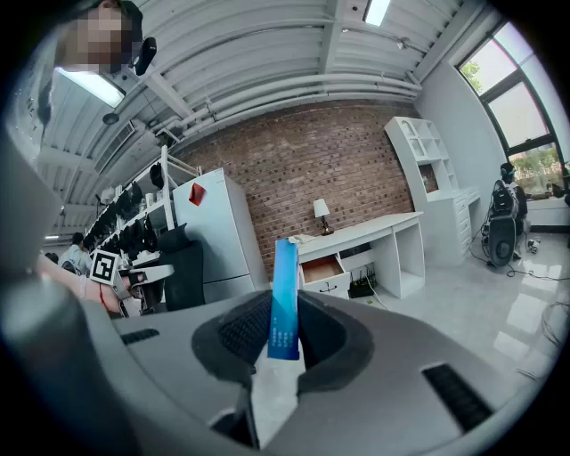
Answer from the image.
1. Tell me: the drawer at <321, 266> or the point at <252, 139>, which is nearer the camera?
The drawer at <321, 266>
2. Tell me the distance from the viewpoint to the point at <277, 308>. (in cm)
~9.6 cm
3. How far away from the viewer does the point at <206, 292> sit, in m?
~0.932 m
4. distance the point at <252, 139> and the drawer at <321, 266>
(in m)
~1.676 m
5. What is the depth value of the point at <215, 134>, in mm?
~1539 mm
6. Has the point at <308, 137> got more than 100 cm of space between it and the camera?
Yes
